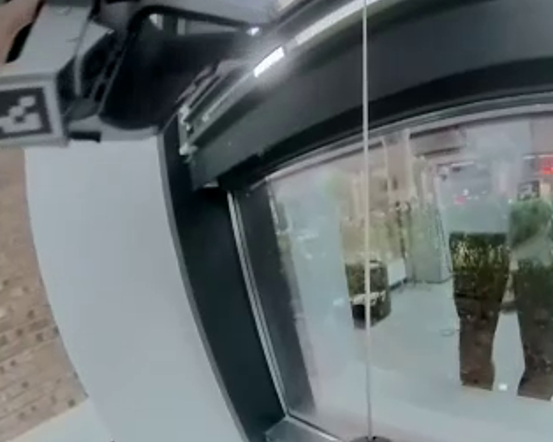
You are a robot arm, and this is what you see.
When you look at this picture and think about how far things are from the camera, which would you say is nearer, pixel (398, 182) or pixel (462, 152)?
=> Pixel (462, 152).
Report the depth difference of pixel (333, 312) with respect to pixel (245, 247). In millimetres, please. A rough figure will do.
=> -144 mm.
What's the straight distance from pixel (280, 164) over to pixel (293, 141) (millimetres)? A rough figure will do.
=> 101 mm.
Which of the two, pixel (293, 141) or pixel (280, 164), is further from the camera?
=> Pixel (280, 164).
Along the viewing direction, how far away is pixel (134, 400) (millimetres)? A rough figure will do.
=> 462 mm.
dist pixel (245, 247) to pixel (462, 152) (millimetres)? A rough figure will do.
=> 460 mm.
